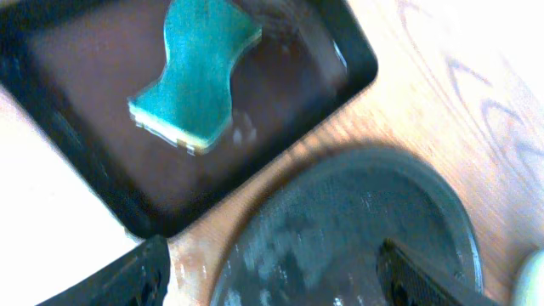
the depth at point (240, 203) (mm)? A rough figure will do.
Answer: 261 millimeters
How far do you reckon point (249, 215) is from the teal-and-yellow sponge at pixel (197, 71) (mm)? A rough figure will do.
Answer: 137 millimeters
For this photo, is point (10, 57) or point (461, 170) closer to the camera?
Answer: point (10, 57)
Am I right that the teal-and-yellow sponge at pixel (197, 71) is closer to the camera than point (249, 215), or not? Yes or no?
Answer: yes
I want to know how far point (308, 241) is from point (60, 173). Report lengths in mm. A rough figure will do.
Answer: 225 millimeters
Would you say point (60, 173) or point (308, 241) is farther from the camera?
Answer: point (308, 241)
